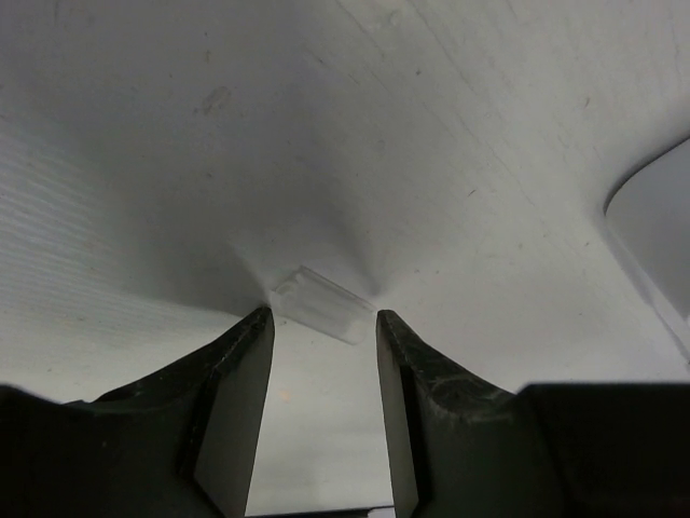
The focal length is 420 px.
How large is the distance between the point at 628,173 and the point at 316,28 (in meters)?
0.112

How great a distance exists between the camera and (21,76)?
74 millimetres

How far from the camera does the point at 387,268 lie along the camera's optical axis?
0.146 m

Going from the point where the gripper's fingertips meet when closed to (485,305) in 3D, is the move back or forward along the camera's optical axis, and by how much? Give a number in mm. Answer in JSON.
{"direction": "forward", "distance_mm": 34}

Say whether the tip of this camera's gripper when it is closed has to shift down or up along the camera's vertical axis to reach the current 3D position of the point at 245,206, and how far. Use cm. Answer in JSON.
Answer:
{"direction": "up", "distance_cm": 3.1}

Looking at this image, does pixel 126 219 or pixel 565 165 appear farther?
pixel 565 165

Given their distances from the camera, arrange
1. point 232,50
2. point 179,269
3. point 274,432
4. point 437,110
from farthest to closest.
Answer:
point 274,432 > point 179,269 > point 437,110 > point 232,50

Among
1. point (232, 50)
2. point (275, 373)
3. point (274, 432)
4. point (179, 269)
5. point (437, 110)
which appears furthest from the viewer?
point (274, 432)

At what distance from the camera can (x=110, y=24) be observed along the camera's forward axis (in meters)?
0.071

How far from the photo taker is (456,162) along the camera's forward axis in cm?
11.4

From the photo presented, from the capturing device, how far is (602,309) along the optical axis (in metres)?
0.217

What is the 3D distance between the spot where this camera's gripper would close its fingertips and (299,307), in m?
0.009

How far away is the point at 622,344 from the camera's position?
0.270 meters

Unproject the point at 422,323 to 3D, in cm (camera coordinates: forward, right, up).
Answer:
(18.4, 3.7, -2.6)

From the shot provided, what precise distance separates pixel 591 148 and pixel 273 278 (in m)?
0.103

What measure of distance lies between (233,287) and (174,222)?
0.109 ft

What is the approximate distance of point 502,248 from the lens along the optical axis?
0.152 meters

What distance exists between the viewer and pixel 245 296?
0.140 m

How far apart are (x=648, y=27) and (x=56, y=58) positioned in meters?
0.122

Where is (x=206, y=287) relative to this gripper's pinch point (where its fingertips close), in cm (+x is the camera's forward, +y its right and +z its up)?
(-1.7, -3.5, 0.9)

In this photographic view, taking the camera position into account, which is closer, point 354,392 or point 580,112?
point 580,112

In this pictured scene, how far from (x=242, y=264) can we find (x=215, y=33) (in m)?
0.067

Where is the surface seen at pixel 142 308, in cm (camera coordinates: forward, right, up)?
(13.3, -6.1, -1.4)

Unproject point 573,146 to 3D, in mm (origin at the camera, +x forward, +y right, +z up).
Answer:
(119, 67, 33)

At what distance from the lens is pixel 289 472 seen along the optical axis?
1.094 ft

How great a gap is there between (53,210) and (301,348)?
0.106 metres

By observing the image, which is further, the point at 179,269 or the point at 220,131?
the point at 179,269
